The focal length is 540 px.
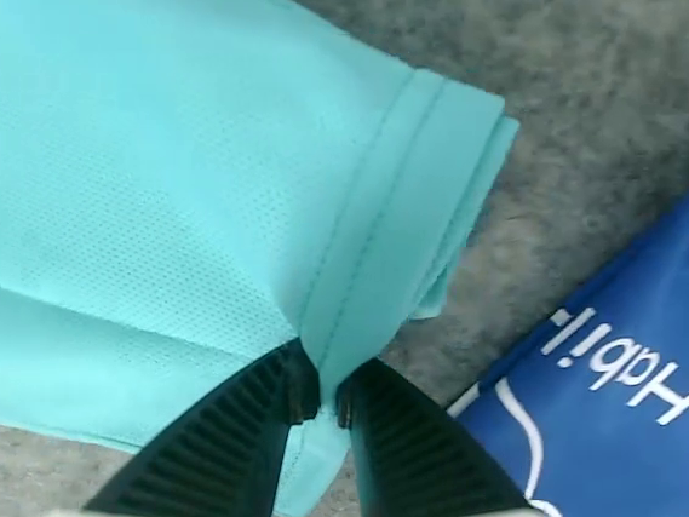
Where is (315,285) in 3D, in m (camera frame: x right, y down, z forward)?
(-0.007, 0.006, 0.126)

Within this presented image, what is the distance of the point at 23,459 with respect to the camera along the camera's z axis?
0.724ft

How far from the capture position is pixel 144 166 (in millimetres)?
129

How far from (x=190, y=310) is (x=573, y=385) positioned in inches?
4.42

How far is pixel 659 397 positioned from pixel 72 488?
0.224 metres

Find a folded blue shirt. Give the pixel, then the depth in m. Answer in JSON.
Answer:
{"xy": [624, 398], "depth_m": 0.166}

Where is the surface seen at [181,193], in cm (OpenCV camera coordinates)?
(-3.8, -1.5, 12.9)

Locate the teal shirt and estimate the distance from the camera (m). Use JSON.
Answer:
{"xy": [144, 182], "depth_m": 0.130}

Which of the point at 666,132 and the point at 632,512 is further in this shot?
the point at 632,512

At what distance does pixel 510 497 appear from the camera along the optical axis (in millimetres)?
82

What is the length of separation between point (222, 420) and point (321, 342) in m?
0.034

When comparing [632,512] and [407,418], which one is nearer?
[407,418]

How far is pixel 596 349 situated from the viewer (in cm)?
15.4

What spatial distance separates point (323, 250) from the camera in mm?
123

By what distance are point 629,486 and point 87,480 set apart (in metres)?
0.204

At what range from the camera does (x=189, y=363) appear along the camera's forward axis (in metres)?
0.148

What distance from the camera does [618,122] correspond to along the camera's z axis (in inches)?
5.77

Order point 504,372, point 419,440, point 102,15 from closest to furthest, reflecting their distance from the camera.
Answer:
point 419,440
point 102,15
point 504,372

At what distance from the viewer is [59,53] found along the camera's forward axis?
0.126 m
